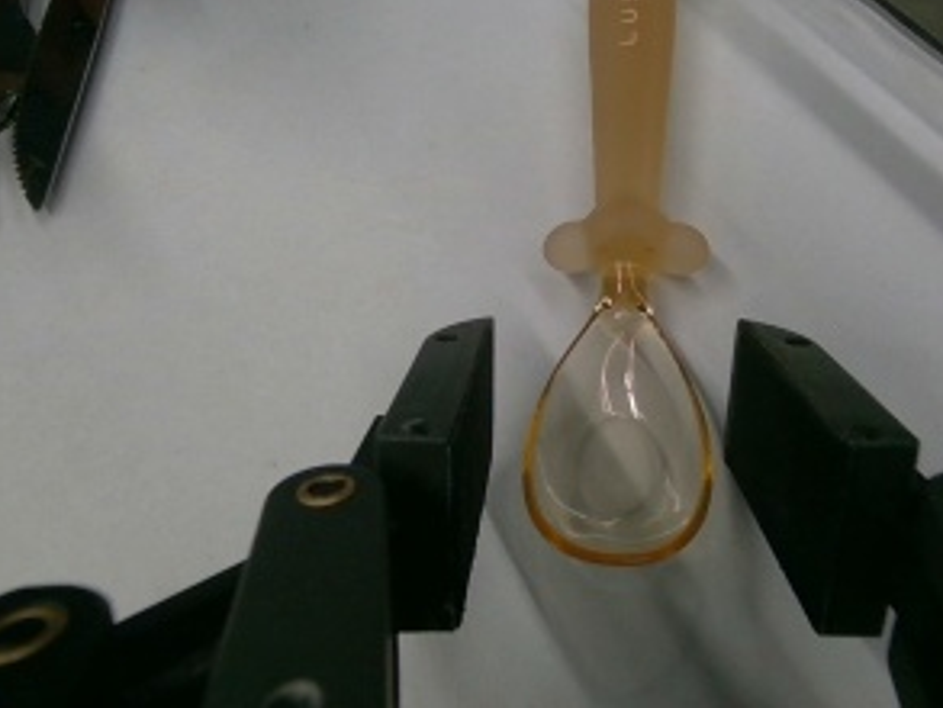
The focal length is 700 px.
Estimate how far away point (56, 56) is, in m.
0.164
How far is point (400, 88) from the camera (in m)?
0.153
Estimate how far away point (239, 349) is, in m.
0.129
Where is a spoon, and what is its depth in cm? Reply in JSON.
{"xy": [616, 442], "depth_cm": 11.3}
